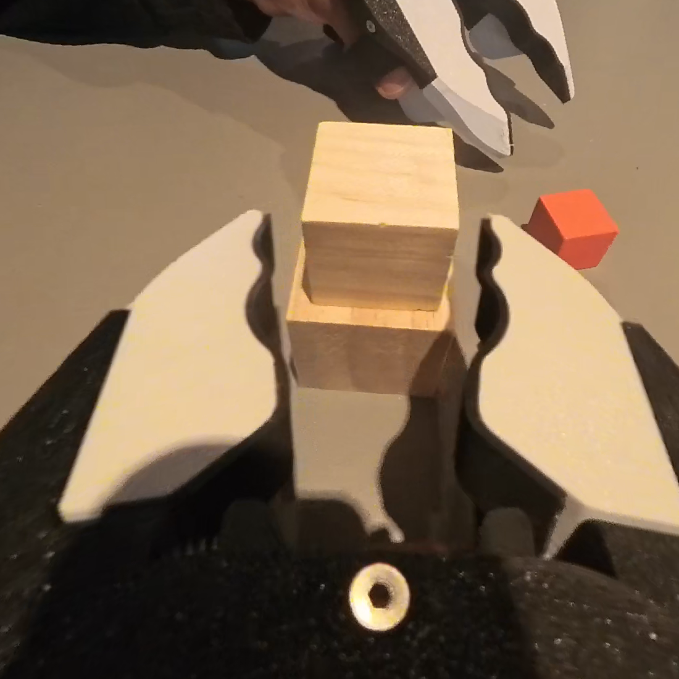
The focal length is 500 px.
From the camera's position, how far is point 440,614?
52 millimetres

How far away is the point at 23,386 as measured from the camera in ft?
0.650

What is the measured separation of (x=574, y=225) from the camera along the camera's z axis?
0.195 meters

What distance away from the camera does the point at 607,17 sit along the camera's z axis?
31.7 centimetres

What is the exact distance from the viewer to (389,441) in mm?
185

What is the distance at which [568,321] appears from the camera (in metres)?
0.086

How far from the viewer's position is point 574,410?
0.072 metres

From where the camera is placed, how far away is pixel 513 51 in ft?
0.827

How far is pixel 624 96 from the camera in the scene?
0.897ft
